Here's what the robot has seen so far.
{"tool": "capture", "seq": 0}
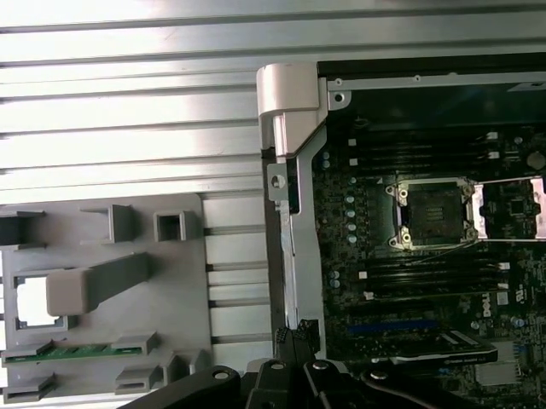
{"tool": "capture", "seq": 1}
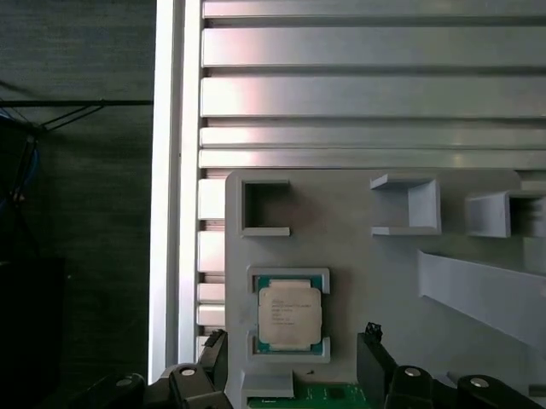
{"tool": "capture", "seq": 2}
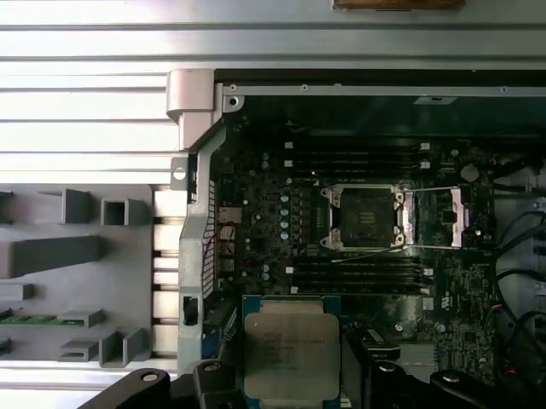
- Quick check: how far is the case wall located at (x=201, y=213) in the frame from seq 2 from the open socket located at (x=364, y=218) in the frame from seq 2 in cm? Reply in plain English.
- Around 20.1 centimeters, point to point.
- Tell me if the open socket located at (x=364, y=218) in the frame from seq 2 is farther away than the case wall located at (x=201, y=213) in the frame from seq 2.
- yes
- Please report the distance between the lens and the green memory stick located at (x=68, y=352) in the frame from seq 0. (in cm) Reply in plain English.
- Estimated at 34.4 centimeters.
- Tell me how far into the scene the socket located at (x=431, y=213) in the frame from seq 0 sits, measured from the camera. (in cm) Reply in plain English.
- It's about 35.6 centimeters away.
